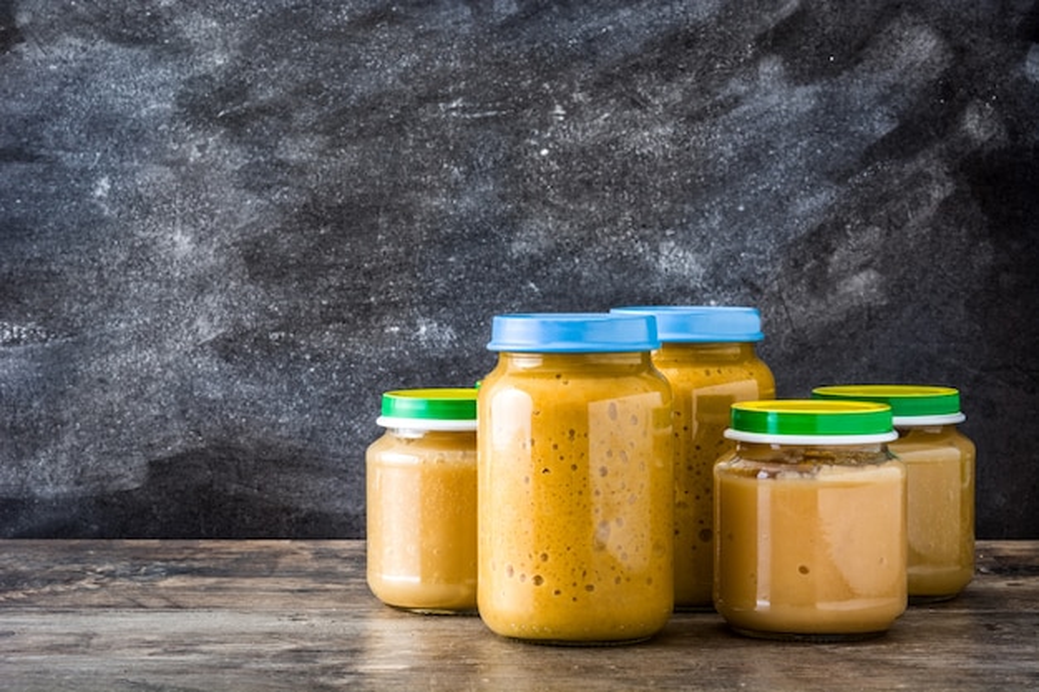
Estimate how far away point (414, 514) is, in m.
0.979
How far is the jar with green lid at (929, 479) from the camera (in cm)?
99.9
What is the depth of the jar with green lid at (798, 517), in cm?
92.6
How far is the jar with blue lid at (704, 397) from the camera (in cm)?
98.0
